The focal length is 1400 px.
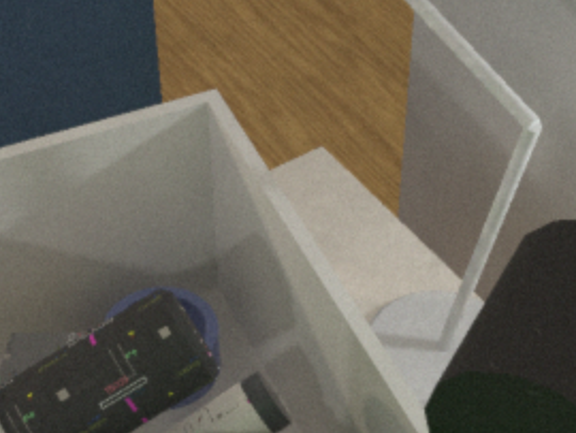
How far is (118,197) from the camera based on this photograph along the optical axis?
114.4 centimetres

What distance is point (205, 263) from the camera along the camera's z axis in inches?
48.88

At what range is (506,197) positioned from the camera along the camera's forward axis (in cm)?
101.7

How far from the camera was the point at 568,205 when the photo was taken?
50.92 inches

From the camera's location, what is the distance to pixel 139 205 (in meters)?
1.16

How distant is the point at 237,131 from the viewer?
1092 mm

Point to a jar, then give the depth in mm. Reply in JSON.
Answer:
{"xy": [94, 391], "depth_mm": 930}
